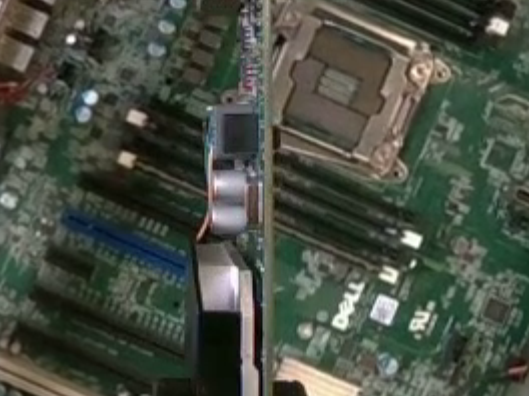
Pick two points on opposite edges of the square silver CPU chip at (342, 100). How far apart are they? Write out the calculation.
True size ~ 7.4 cm
Opposite edges: (319, 158), (374, 22)
Apparent size = sqrt((374 - 319)**2 + (158 - 22)**2) = 147 px
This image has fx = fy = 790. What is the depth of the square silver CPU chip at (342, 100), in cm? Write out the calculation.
Distance from the camera = focal length * true size / apparent size = 790 * 7.4 / 147 = 39.8 cm
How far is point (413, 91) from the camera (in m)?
0.400
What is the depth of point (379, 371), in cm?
40.1
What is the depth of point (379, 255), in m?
0.399
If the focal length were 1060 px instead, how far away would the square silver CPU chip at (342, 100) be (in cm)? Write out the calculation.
Distance from the camera = focal length * true size / apparent size = 1060 * 7.4 / 147 = 53.4 cm
